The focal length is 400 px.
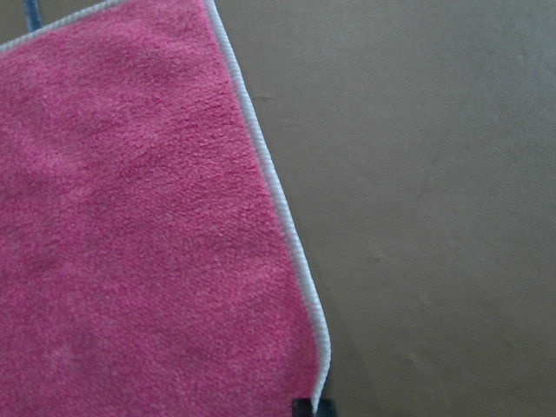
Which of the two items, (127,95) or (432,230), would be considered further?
(127,95)

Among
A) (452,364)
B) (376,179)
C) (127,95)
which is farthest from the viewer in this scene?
(127,95)

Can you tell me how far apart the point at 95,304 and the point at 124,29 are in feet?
0.47

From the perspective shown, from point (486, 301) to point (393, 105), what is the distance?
9.3cm

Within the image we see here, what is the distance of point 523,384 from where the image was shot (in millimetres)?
149

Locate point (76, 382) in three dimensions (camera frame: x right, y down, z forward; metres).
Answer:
(-0.087, 0.075, 0.172)

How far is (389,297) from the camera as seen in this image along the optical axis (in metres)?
0.16

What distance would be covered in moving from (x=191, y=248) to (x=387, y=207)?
0.09 m

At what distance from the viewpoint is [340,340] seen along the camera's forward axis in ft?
0.53

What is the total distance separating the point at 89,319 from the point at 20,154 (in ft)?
0.31

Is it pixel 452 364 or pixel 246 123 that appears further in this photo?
pixel 246 123

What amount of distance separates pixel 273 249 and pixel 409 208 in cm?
6.1

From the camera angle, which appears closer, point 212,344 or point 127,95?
point 212,344

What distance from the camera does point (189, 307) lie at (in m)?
0.17

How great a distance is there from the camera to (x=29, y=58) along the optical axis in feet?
0.73

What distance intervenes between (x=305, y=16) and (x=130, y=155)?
11.2cm

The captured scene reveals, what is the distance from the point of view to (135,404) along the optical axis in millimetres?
165

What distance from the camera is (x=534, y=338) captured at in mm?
152

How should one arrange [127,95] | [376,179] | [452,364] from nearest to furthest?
1. [452,364]
2. [376,179]
3. [127,95]

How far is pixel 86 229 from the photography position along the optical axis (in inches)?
7.45

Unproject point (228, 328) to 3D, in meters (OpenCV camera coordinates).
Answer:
(-0.021, 0.051, 0.167)

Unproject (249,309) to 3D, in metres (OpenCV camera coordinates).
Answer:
(-0.012, 0.043, 0.168)

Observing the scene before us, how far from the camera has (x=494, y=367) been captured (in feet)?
0.50
